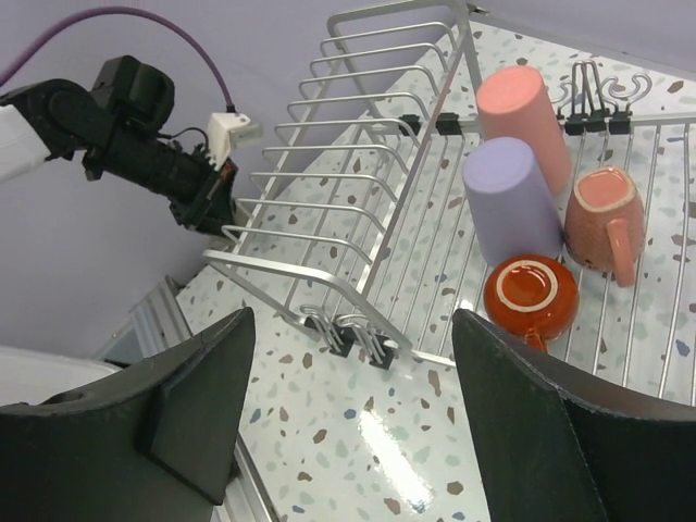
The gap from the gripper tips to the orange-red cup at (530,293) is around 10.5 inches.
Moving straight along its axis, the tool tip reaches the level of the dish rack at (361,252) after 5.3 inches.
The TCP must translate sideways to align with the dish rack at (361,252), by 0.2 inches to the right.
